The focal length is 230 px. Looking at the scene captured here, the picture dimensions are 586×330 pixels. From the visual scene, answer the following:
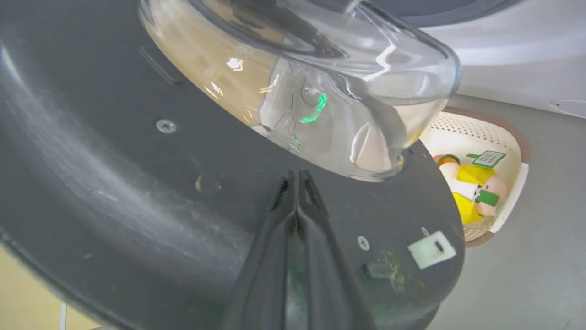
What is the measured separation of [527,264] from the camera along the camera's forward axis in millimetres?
402

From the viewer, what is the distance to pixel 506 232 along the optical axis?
43.4cm

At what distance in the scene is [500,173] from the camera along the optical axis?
38.9 cm

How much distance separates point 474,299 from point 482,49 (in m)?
0.490

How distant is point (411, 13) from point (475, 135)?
0.303 meters

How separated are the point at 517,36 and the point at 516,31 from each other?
0.010 m

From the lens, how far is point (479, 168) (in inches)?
16.28

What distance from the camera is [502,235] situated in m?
0.439

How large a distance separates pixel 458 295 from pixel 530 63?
0.474 metres

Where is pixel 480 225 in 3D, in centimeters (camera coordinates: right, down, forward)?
(33.8, 11.3, 39.2)

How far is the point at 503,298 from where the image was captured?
0.421 metres

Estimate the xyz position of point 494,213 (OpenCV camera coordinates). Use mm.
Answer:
(351, 88, 379)

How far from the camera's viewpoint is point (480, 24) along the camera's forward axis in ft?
0.815

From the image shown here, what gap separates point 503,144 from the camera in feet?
1.264

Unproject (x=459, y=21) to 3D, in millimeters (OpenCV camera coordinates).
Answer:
(200, -168, 259)

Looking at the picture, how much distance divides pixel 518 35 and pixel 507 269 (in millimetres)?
435

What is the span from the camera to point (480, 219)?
402 millimetres
